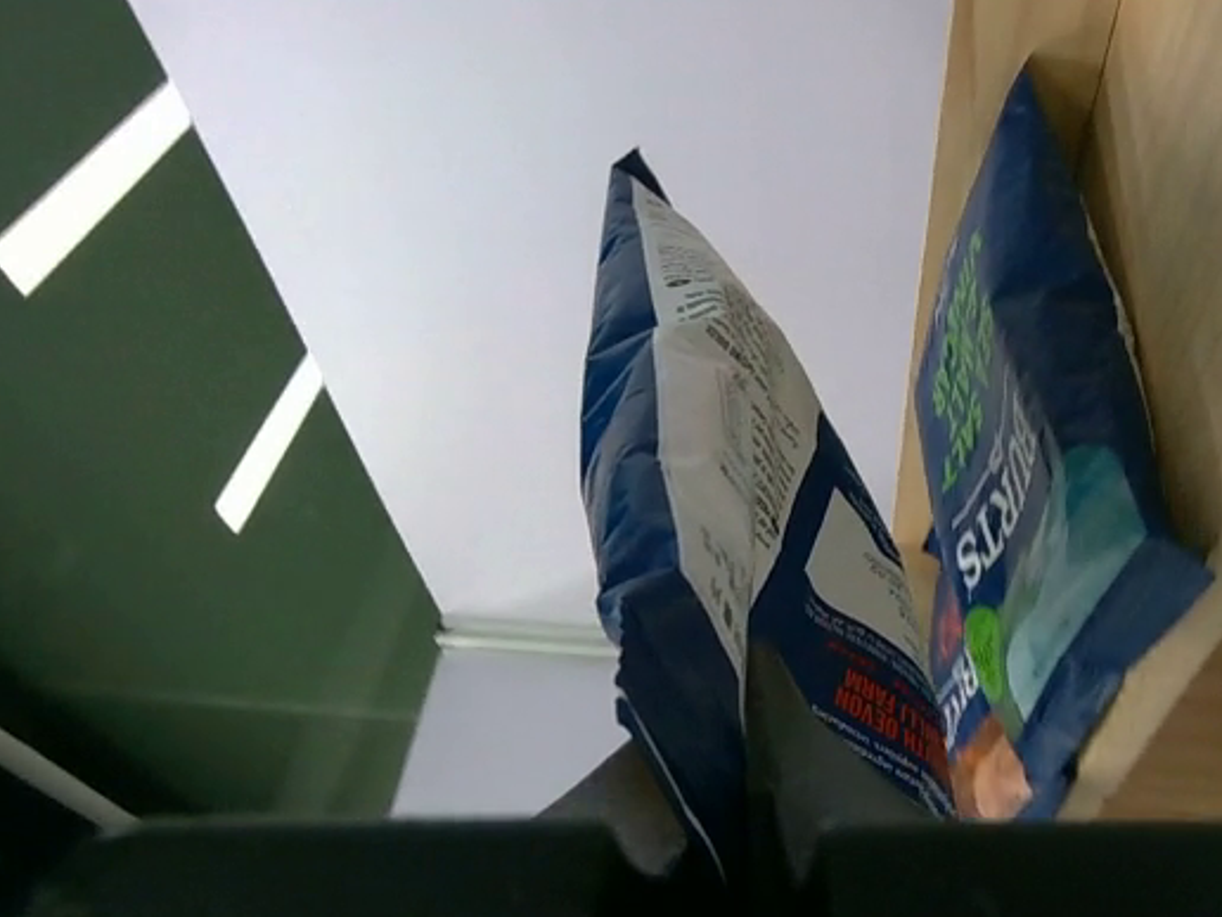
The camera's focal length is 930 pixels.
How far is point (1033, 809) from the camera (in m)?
0.309
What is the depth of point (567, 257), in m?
0.628
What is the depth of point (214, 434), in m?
1.202
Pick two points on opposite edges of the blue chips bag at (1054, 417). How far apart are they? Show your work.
Actual size ≈ 21.0 cm
Opposite edges: (1021, 74), (1086, 737)
Apparent size = √((1086 − 1021)² + (737 − 74)²) = 666 px
